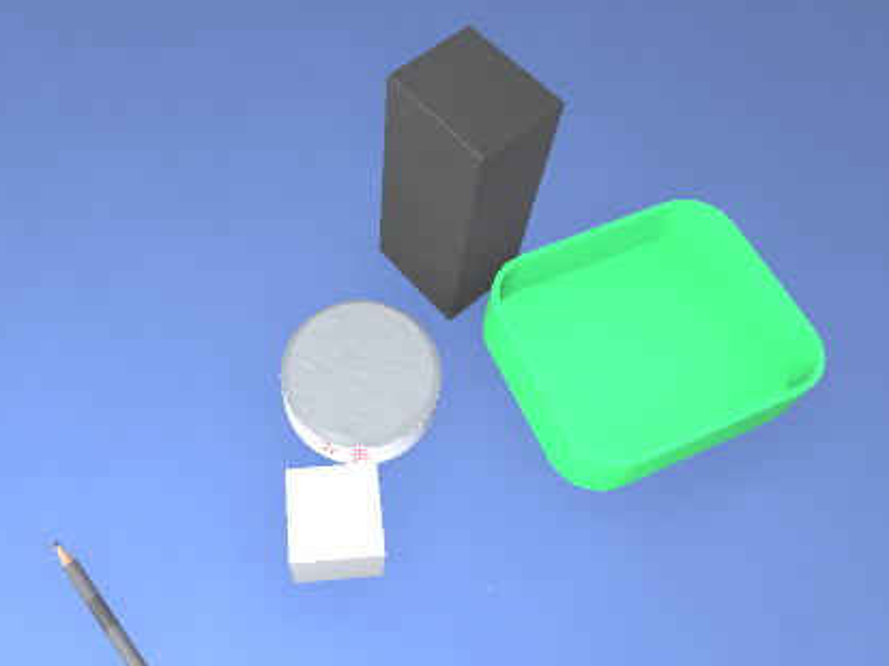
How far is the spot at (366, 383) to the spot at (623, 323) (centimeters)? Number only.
16.3
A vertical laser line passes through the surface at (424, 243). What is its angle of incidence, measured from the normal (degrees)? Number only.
90
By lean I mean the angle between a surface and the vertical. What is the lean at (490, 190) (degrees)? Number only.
0
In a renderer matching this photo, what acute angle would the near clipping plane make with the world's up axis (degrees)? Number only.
63
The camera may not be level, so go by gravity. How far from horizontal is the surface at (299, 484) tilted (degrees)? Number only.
0
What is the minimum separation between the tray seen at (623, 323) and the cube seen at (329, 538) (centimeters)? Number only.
9.3
